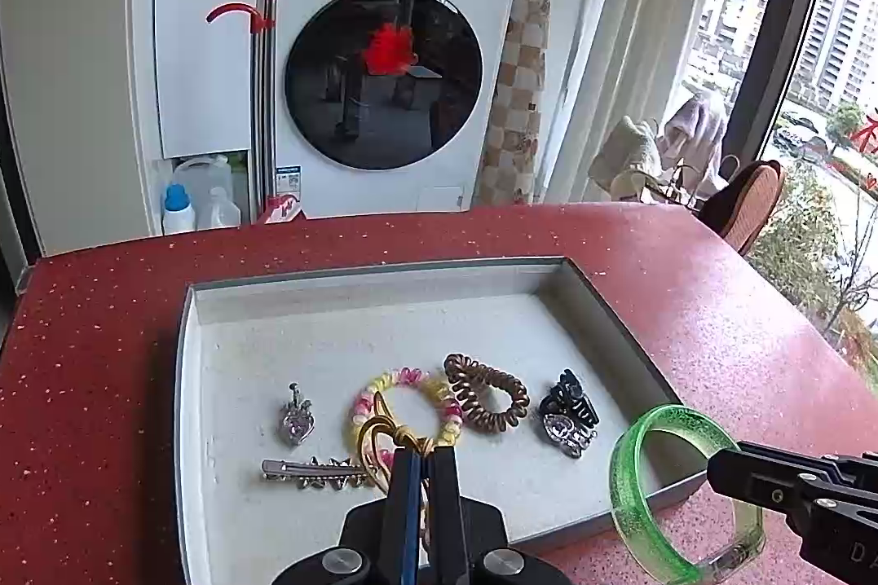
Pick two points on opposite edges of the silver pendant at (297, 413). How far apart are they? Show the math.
Real size ≈ 3.4 cm
Endpoints: (297, 386), (297, 445)
Size in pixels = 445 - 386 = 59 px
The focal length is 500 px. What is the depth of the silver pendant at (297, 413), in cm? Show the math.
Distance from the camera = focal length * real size / size in pixels = 500 * 3.4 / 59 = 28.8 cm
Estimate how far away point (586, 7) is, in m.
1.276
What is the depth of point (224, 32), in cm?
93.0
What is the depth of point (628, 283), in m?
0.450
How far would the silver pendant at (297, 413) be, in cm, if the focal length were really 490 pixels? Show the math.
Distance from the camera = focal length * real size / size in pixels = 490 * 3.4 / 59 = 28.2 cm
